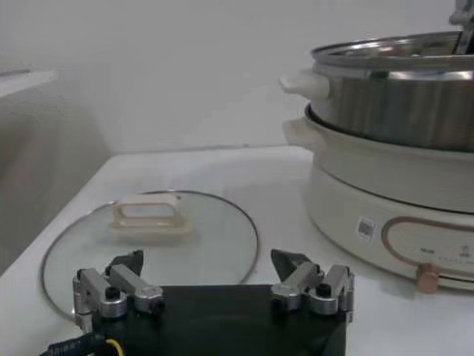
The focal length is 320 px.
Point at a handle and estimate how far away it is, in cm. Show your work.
Pixel: (308, 84)
Edges: (281, 84), (329, 84)
Apparent size = 329 − 281 = 48 px
Real size ≈ 5.1 cm
Depth = focal length × real size ÷ apparent size = 320 × 5.1 ÷ 48 = 34.0 cm
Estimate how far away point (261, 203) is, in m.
0.503
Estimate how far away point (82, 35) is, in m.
0.671
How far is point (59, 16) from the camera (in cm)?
66.0
